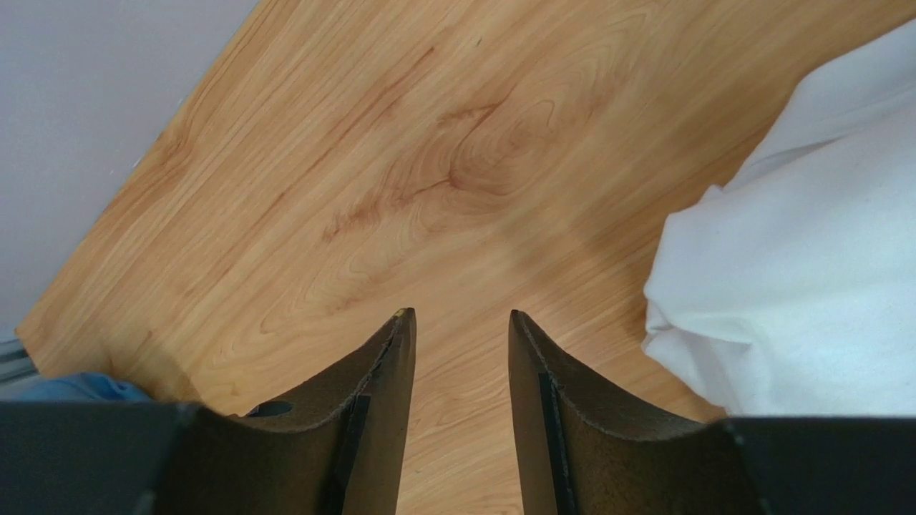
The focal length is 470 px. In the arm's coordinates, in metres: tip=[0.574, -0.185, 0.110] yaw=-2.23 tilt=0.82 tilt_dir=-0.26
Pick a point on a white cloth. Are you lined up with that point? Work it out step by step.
White cloth: at (781, 287)
Going straight down, the gripper lands at: (533, 278)
Error right in the image ≈ 0.093 m
Error up in the image ≈ 0.014 m
Image right, in the arm's axes = (cos(yaw), sin(yaw)) = (cos(-2.23), sin(-2.23)) = (-0.612, -0.790)
Image up, in the arm's axes = (-sin(yaw), cos(yaw)) = (0.790, -0.612)
Move = error right * image right + error up * image up = 0.093 * (-0.612, -0.790) + 0.014 * (0.790, -0.612) = (-0.046, -0.082) m
Target = tip + move = (0.574, -0.185) + (-0.046, -0.082) = (0.528, -0.267) m
Distance to move = sqrt((-0.046)^2 + (-0.082)^2) = 0.094 m
Lined up (within 0.02 m)? 0.094 >= 0.02, so no
